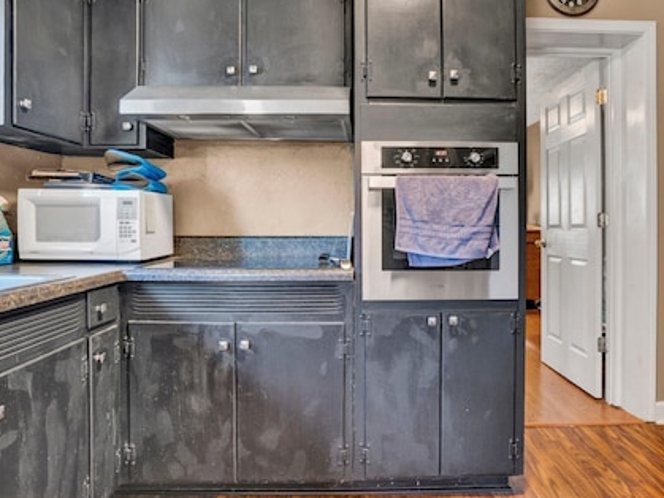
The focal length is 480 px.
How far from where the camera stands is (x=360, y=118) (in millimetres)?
1849

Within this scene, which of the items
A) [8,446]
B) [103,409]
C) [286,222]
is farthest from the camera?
[286,222]

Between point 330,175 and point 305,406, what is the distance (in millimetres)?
1117

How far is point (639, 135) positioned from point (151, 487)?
281cm

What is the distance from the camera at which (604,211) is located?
2.65 meters

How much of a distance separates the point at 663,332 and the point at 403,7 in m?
2.13

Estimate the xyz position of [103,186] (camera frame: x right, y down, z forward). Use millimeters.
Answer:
(-932, -262, 2064)

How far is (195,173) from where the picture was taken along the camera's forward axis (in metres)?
2.47

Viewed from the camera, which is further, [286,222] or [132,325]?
[286,222]

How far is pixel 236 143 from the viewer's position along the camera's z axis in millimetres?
2454

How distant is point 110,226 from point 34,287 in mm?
636

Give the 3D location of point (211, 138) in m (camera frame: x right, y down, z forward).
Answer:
(-0.59, -0.55, 2.44)

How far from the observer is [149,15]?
210cm

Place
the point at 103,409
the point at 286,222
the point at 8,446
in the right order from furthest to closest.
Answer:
the point at 286,222 → the point at 103,409 → the point at 8,446

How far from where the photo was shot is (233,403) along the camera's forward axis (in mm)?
1883

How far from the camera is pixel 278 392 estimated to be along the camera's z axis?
1877 millimetres

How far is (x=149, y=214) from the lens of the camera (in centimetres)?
211

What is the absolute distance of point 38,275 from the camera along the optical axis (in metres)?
1.70

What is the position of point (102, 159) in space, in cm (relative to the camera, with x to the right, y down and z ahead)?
(-112, -45, 246)

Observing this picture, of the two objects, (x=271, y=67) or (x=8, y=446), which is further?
(x=271, y=67)

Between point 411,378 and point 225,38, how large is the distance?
1.60 metres

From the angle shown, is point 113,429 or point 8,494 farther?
point 113,429

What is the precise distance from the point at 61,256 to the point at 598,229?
2700 mm
